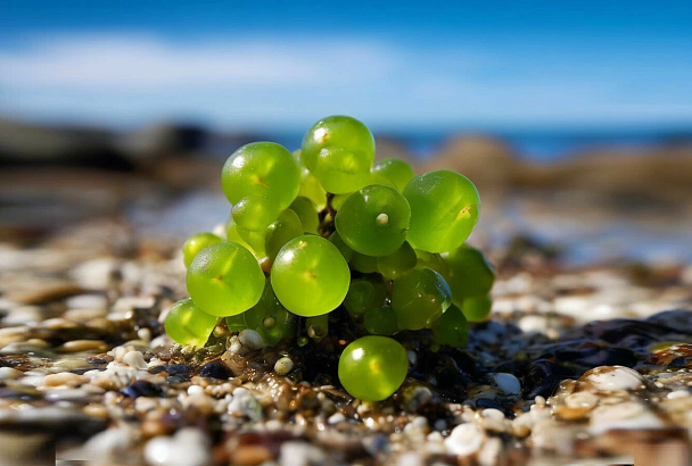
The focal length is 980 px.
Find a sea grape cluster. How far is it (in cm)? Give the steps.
Position in the image: (338, 252)
Edges: (183, 246), (491, 266)
Size in pixels = √((491 − 183)² + (266 − 246)²) = 309 px
Actual size ≈ 3.6 cm
Depth = focal length × actual size ÷ size in pixels = 980 × 3.6 ÷ 309 = 11.4 cm
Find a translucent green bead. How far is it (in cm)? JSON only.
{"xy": [441, 210], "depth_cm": 11.3}
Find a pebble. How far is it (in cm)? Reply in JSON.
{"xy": [623, 417], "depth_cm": 10.5}
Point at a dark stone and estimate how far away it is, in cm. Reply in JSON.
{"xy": [544, 377], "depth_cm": 12.0}
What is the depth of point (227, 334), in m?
0.12
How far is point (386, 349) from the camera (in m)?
0.11
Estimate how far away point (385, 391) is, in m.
0.11
